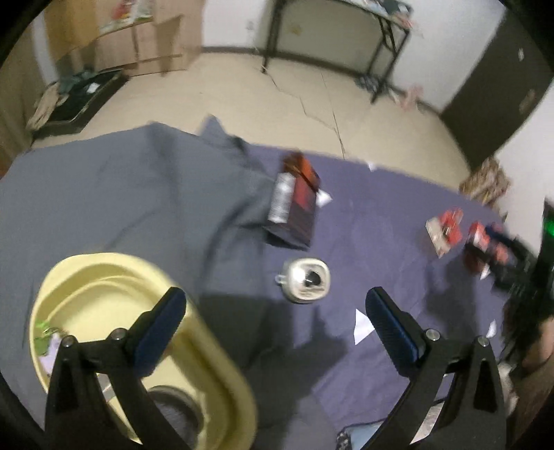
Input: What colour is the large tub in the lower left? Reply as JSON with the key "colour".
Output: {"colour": "pale yellow"}
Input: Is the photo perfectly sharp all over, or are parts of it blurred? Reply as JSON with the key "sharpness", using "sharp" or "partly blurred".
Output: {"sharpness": "partly blurred"}
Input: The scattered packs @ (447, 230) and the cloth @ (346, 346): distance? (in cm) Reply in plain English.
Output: Measured point to point, the scattered packs @ (447, 230) and the cloth @ (346, 346) are 23.9cm apart.
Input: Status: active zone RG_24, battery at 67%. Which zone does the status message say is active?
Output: The active zone is RG_24.
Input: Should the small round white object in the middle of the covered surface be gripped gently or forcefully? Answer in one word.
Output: Gently
